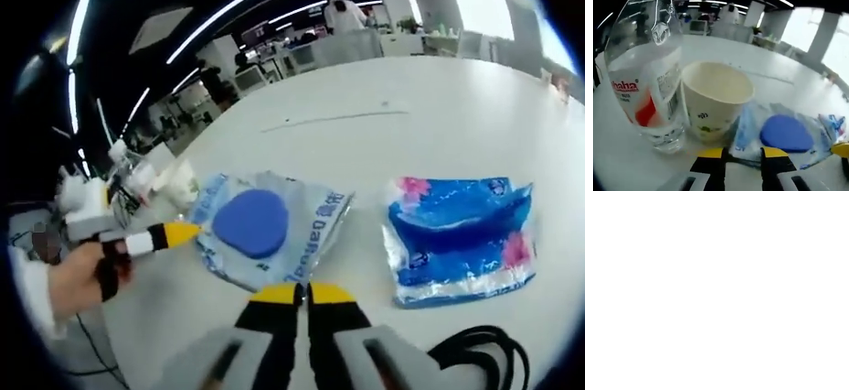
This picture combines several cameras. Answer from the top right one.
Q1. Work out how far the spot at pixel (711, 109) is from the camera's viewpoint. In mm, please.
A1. 81

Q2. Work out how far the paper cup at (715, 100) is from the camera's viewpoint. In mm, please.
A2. 75

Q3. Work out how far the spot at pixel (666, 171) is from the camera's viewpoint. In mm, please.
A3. 89

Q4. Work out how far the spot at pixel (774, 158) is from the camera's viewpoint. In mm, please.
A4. 70

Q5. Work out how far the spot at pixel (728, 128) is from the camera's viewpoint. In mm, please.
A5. 109

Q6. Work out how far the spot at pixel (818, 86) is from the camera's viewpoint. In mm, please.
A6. 431

